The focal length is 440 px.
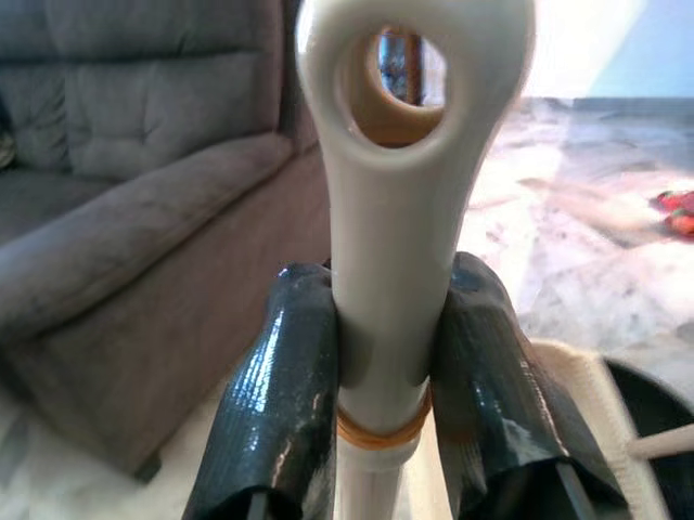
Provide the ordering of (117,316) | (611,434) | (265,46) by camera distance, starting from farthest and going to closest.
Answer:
(265,46) → (117,316) → (611,434)

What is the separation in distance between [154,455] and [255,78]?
818 mm

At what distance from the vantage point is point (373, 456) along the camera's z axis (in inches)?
4.08

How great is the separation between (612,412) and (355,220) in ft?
1.787

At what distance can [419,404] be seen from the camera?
0.094 meters

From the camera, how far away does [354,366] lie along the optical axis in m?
0.085

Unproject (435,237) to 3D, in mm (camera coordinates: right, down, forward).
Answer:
(13, -3, 66)

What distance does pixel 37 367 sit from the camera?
2.488 ft

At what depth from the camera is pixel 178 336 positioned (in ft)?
2.755

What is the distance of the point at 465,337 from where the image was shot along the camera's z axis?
6.8cm

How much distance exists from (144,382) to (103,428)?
0.342ft

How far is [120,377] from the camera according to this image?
0.789 m

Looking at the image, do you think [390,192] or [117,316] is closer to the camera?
[390,192]

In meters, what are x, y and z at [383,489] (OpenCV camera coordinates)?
(0.009, 0.062, 0.118)

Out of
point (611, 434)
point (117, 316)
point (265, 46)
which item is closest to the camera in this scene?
point (611, 434)

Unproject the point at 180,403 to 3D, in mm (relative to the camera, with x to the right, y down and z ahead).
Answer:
(-339, 288, 881)

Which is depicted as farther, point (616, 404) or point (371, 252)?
point (616, 404)

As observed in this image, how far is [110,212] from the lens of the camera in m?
0.801

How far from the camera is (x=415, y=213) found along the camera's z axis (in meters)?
0.063

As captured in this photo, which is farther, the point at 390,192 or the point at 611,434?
the point at 611,434

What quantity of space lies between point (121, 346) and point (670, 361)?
1.166 meters

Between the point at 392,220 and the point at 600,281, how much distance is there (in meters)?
1.398

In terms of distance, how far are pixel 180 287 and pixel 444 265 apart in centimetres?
82.4
